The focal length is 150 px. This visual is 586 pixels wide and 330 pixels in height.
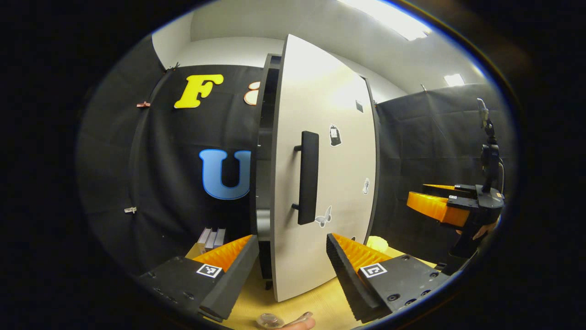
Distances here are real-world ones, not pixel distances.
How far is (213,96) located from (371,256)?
1.017 m

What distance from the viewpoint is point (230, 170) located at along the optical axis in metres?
0.756

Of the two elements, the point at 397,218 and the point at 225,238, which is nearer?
the point at 225,238

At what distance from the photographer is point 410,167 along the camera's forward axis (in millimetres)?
858

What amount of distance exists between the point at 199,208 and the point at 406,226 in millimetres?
1434

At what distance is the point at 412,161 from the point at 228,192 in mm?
1305

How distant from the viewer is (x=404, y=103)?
2.902 feet

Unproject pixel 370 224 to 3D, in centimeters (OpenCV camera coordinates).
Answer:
(27.0, 22.2, 41.1)

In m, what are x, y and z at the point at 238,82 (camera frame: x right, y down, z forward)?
(-0.352, -0.645, 0.784)

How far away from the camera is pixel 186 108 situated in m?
0.652

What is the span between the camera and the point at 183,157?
25.84 inches

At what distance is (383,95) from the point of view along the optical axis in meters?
1.169

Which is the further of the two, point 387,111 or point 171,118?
point 387,111

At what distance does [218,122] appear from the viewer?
0.737 metres

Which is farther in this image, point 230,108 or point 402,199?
point 402,199

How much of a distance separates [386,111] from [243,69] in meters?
1.276

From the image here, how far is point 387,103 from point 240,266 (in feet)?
5.091

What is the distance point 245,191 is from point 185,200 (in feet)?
1.214

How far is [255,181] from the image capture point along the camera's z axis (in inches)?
13.06

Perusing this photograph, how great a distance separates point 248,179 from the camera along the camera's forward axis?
78.5 cm

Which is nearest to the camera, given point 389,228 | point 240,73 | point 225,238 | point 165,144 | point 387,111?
point 225,238

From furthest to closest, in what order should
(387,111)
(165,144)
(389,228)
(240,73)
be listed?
(387,111) > (389,228) > (240,73) > (165,144)

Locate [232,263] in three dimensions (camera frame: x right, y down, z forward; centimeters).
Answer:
(-4.5, 8.4, 8.3)
